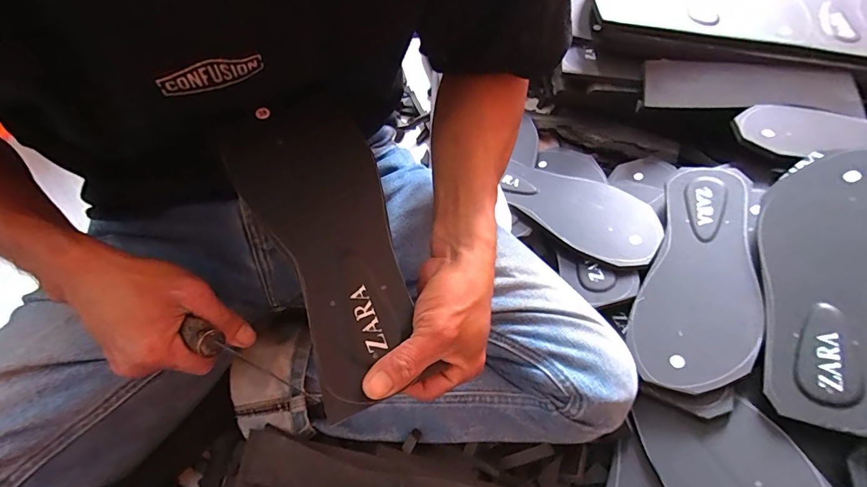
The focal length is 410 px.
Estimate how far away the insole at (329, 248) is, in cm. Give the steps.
Edge pixels: (254, 111), (372, 404)
Physical span ≈ 22.5 cm
Apparent span = √((372 - 254)² + (404 - 111)²) = 316 px
Depth = focal length × physical span / apparent span = 410 × 22.5 / 316 = 29.2 cm
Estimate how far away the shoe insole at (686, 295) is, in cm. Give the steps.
Edge pixels: (736, 170), (679, 392)
Physical span ≈ 23.1 cm
Apparent span = √((736 - 679)² + (392 - 170)²) = 229 px
Depth = focal length × physical span / apparent span = 410 × 23.1 / 229 = 41.4 cm
